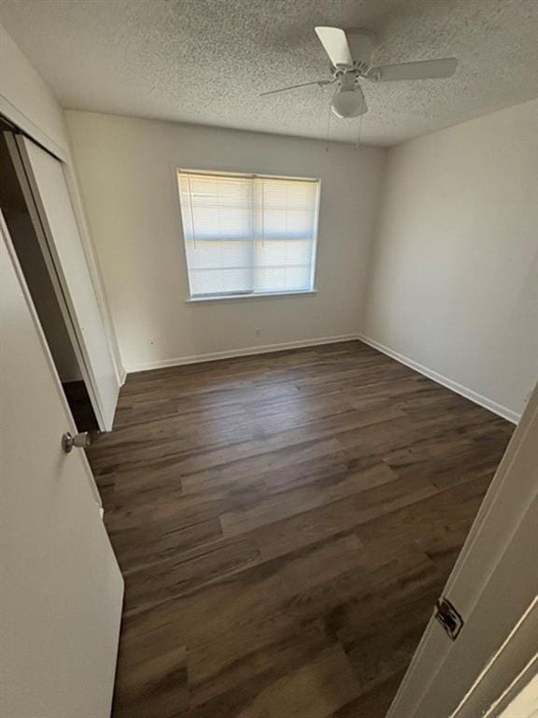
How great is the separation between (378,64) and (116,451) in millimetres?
3158

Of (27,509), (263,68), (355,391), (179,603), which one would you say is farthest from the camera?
(355,391)

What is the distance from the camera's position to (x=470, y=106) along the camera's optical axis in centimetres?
230

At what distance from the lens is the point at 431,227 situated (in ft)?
10.2

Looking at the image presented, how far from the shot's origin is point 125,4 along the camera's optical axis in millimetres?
1306

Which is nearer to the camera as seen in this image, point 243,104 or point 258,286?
point 243,104

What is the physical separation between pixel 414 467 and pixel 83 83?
353 centimetres

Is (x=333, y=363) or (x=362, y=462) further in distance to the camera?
(x=333, y=363)

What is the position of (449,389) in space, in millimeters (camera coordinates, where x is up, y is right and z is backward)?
(-326, 1939, -3096)

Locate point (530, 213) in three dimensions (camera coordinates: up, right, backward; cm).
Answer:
(116, 209, -230)

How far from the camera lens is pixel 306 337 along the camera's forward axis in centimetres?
414

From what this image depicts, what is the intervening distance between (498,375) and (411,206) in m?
2.07

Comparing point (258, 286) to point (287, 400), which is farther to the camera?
point (258, 286)

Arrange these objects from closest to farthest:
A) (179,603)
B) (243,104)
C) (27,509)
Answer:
1. (27,509)
2. (179,603)
3. (243,104)

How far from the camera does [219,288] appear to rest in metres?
3.48

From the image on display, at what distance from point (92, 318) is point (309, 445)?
6.84 ft

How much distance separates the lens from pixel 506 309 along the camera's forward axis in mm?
2555

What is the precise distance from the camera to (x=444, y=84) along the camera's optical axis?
1975 mm

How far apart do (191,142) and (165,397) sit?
2523 mm

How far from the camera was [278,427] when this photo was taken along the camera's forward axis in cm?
247

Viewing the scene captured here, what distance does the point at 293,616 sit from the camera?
4.17 feet

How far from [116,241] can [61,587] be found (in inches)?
116

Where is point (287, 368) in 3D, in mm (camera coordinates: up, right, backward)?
(-119, 221, -3494)
